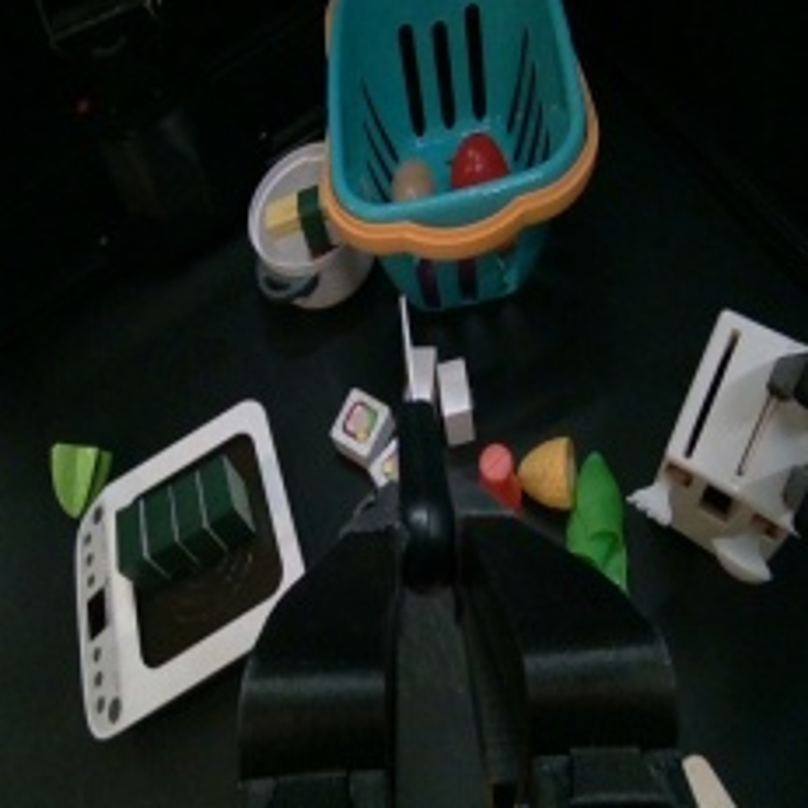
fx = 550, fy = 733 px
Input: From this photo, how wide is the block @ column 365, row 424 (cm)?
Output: Close to 3.9cm.
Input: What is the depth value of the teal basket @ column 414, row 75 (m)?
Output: About 0.516m.
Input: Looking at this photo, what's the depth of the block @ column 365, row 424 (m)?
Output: 0.420m from the camera.
